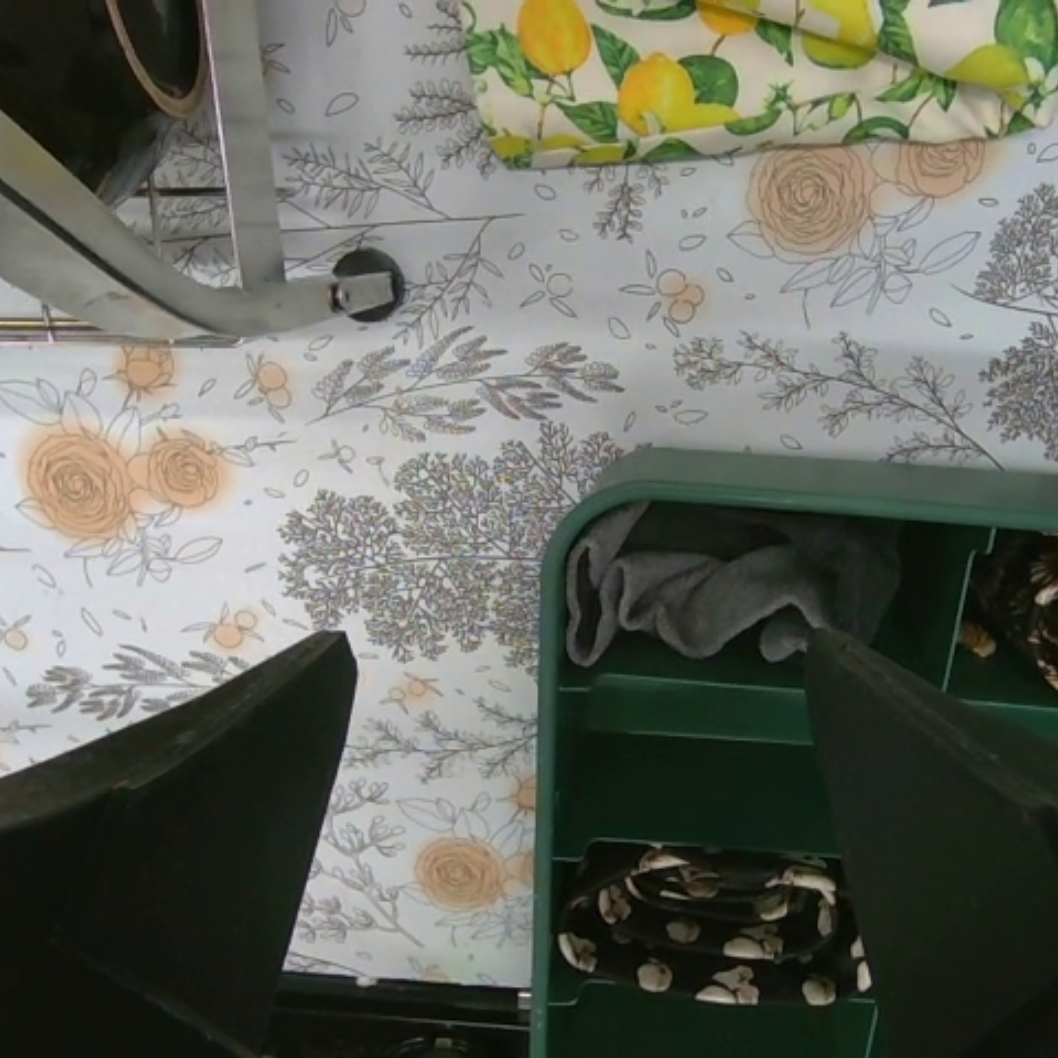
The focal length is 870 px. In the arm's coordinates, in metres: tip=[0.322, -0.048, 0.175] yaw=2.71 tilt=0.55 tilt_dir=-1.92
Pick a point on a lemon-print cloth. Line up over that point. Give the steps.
Lemon-print cloth: pixel (587, 82)
Spot straight below the gripper: (597, 513)
Error right in the image ≈ -0.006 m
Error up in the image ≈ 0.111 m
Image right, in the arm's axes = (cos(yaw), sin(yaw)) = (cos(2.71), sin(2.71)) = (-0.908, 0.418)
Image up, in the arm's axes = (-sin(yaw), cos(yaw)) = (-0.418, -0.908)
Move = error right × image right + error up × image up = -0.006 × (-0.908, 0.418) + 0.111 × (-0.418, -0.908) = (-0.041, -0.103) m
Goal = tip + move = (0.322, -0.048) + (-0.041, -0.103) = (0.281, -0.151) m
Length of the move = √((-0.041)² + (-0.103)²) = 0.111 m
Lined up before the move (within 0.02 m)? 0.111 ≥ 0.02, so no
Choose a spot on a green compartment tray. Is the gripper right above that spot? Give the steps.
Green compartment tray: pixel (664, 748)
Spot straight below the gripper: (597, 513)
Error right in the image ≈ 0.022 m
Error up in the image ≈ -0.115 m
Image right, in the arm's axes = (cos(yaw), sin(yaw)) = (cos(2.71), sin(2.71)) = (-0.908, 0.418)
Image up, in the arm's axes = (-sin(yaw), cos(yaw)) = (-0.418, -0.908)
Move = error right × image right + error up × image up = 0.022 × (-0.908, 0.418) + (-0.115) × (-0.418, -0.908) = (0.028, 0.114) m
Goal = tip + move = (0.322, -0.048) + (0.028, 0.114) = (0.350, 0.066) m
Length of the move = √(0.028² + 0.114²) = 0.117 m
Lined up (within 0.02 m)? 0.117 ≥ 0.02, so no
